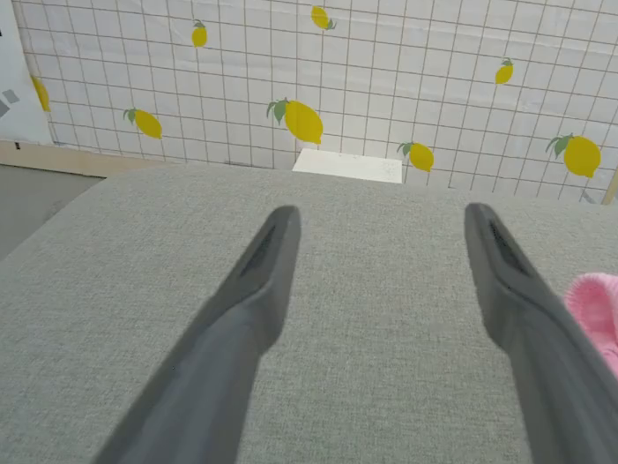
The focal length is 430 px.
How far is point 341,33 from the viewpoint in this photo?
30.96 inches

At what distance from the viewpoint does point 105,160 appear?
41.76 inches

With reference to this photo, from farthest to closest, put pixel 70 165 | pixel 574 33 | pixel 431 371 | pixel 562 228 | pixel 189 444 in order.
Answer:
1. pixel 70 165
2. pixel 574 33
3. pixel 562 228
4. pixel 431 371
5. pixel 189 444

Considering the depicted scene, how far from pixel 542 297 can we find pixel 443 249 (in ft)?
0.800

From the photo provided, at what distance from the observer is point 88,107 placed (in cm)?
98.0

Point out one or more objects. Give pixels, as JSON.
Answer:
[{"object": "small white box", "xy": [346, 165]}]

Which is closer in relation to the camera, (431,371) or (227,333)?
(227,333)

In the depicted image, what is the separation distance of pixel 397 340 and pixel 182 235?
18.5 cm

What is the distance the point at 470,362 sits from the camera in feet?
0.781

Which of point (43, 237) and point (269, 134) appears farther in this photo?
point (269, 134)

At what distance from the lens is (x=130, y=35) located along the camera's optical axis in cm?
86.4

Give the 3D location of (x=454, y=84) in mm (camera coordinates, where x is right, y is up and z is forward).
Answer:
(283, 290, 800)

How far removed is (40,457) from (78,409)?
0.024 m

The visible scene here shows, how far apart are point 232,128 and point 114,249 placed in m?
0.655

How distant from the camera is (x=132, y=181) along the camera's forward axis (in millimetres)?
433

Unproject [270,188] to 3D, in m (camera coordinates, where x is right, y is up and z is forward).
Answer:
(-0.035, 0.041, 0.404)

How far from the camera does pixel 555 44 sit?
2.364 ft

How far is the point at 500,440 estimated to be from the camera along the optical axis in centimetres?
20.4
